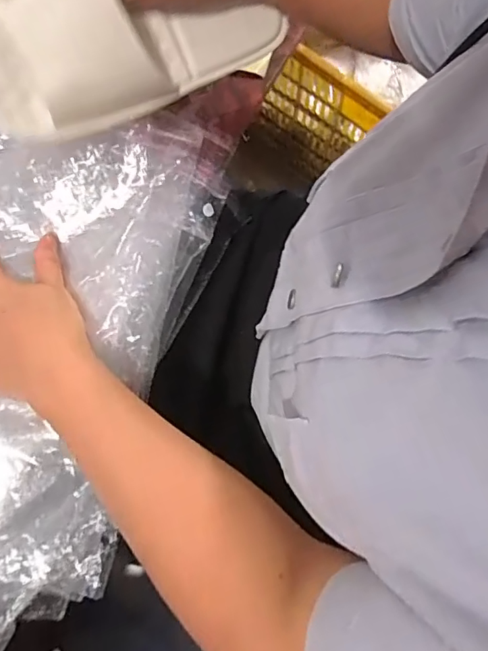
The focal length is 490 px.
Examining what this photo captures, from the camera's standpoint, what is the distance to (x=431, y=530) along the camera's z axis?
7.62 inches

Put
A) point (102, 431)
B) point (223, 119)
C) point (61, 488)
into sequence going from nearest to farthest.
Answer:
point (102, 431) → point (61, 488) → point (223, 119)

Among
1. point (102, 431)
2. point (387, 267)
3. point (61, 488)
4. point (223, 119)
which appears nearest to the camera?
point (387, 267)

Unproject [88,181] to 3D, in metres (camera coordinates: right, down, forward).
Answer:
(-0.139, -0.134, 0.425)

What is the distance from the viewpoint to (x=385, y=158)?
0.829ft

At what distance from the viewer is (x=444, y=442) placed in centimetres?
19.5

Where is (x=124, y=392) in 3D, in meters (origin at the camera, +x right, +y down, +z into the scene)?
(-0.085, 0.042, 0.368)

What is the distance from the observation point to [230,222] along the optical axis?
1.630ft

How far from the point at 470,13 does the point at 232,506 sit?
0.336 metres

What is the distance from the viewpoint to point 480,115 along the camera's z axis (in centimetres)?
20.6

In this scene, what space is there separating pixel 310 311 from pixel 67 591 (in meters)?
0.253

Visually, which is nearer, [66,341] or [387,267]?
[387,267]

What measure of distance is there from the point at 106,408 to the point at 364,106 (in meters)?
0.721

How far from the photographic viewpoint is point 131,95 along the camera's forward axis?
1.230 ft

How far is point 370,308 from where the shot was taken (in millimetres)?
243

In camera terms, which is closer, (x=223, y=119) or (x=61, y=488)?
(x=61, y=488)

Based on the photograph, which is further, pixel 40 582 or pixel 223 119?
pixel 223 119

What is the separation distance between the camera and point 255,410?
414 mm

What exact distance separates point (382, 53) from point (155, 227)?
0.279 metres

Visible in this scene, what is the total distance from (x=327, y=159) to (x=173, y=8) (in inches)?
30.32

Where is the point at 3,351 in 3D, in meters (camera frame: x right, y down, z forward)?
(-0.177, 0.013, 0.375)

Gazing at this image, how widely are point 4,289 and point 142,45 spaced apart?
0.725 feet

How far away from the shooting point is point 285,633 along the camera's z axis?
28.8cm
